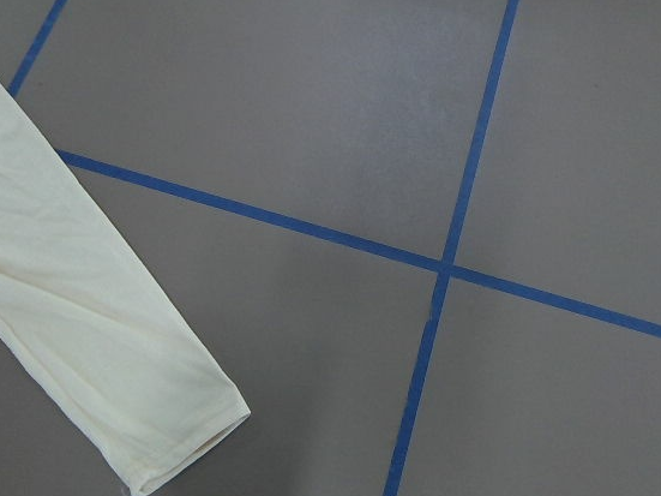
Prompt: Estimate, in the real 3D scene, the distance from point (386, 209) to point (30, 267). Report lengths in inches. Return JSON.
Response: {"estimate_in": 11.4}

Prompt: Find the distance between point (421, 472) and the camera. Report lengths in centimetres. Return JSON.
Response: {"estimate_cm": 41.0}

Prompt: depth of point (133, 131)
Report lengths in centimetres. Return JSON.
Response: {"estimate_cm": 47.6}

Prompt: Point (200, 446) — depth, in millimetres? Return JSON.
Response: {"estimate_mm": 410}

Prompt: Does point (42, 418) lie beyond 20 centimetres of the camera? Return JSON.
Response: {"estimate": true}

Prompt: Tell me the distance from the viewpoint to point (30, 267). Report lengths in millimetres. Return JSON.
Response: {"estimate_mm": 446}

